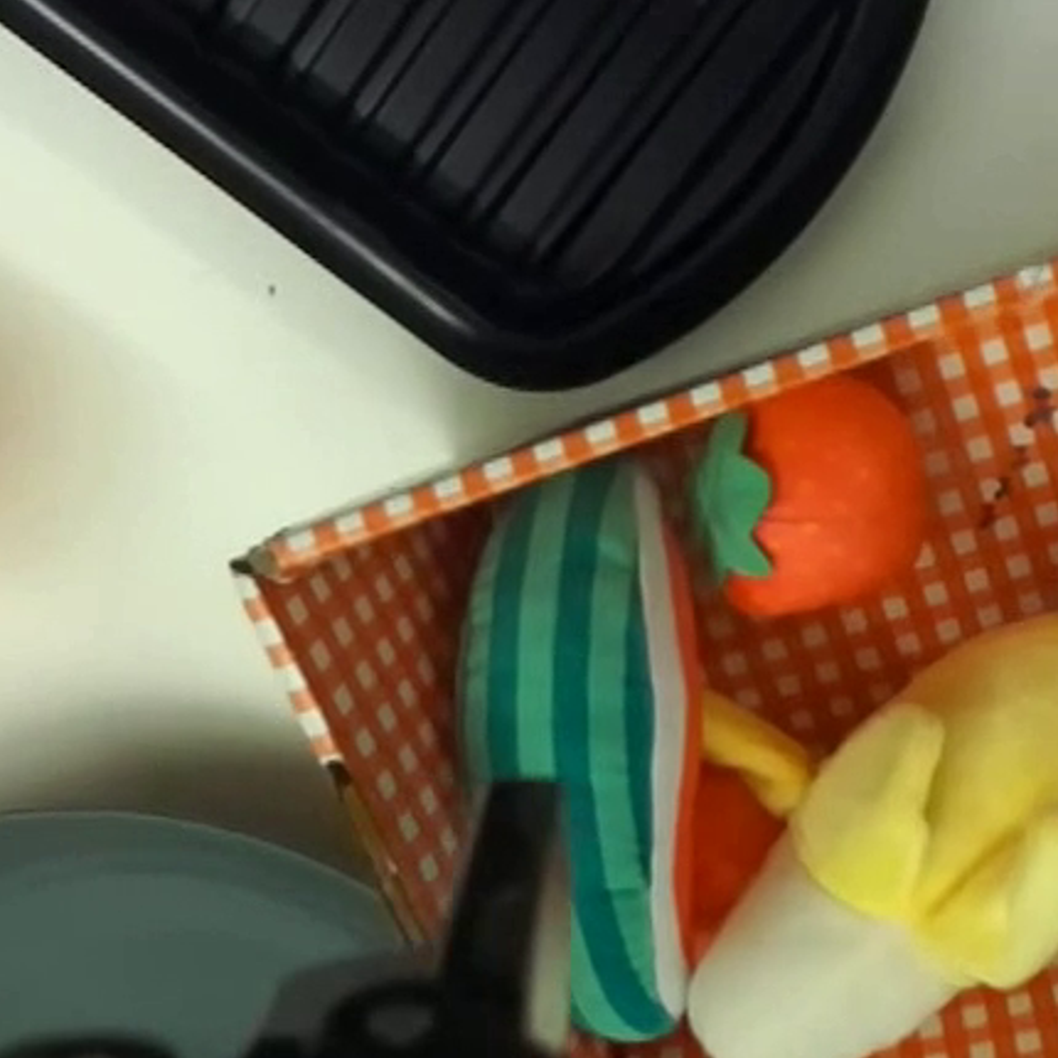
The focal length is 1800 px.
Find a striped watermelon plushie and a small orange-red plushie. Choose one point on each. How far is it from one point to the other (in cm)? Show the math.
Striped watermelon plushie: pixel (569, 680), depth ≈ 37.9 cm
Small orange-red plushie: pixel (845, 485), depth ≈ 39.0 cm
Difference across the image ≈ 7.2 cm
Depth difference = 39.0 − 37.9 = 1.1 cm
Straight-line distance = √(difference across the image² + depth difference²) = √(7.2² + 1.1²) = 7.3 cm
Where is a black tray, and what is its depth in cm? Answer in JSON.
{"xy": [569, 15], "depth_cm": 40.6}
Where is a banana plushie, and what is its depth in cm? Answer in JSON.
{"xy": [950, 830], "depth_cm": 37.3}
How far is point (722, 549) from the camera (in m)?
0.403
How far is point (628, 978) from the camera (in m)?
0.387
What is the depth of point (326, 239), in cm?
40.3
